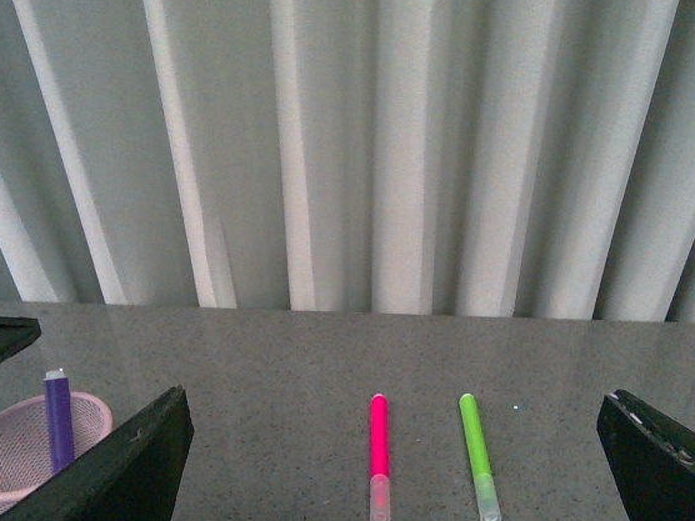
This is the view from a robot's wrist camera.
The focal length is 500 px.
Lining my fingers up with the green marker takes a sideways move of 106mm right.
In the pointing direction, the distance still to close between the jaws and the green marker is 245mm.
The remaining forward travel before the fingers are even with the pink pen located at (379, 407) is 281mm.
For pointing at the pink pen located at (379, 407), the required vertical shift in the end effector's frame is down.
